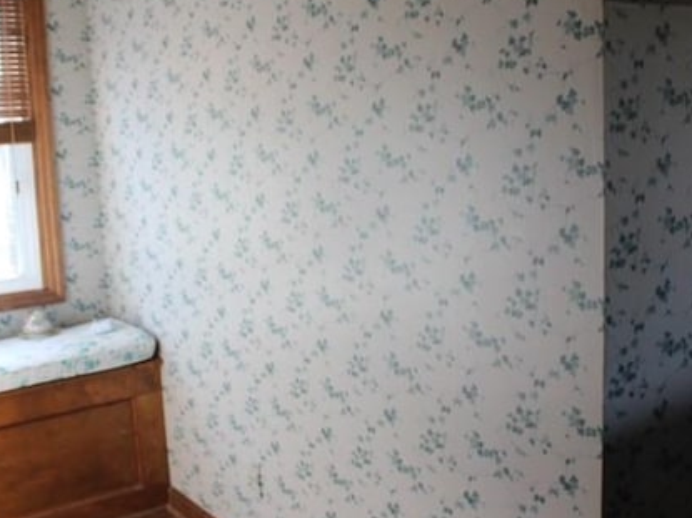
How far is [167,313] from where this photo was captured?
310 cm

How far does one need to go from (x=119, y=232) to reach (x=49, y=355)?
579mm

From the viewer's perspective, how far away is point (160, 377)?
320 centimetres

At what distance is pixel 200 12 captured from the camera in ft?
8.74

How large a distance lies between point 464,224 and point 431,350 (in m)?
0.32

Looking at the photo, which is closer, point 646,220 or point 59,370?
point 646,220

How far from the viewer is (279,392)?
8.39 ft

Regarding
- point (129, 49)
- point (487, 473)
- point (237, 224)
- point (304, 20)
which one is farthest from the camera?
point (129, 49)

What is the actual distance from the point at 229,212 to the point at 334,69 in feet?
2.27

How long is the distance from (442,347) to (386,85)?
2.00ft

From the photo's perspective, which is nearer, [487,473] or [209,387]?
[487,473]

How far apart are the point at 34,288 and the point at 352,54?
189 centimetres

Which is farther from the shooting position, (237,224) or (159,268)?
(159,268)

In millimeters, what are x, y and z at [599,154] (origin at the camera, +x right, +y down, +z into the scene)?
(450, -187, 1543)

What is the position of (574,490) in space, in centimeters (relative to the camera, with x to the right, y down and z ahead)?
(44, 44, 169)

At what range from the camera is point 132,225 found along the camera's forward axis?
327cm

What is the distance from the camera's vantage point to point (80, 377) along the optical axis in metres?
3.04

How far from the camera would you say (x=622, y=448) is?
1664 millimetres

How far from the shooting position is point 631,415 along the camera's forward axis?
166 centimetres

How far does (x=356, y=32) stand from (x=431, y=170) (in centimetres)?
41

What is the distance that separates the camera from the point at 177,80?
2.84 metres

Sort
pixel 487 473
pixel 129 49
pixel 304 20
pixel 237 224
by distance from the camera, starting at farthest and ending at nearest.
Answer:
1. pixel 129 49
2. pixel 237 224
3. pixel 304 20
4. pixel 487 473

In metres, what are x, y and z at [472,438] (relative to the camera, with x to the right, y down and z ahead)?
(0.27, 0.39, 1.90)
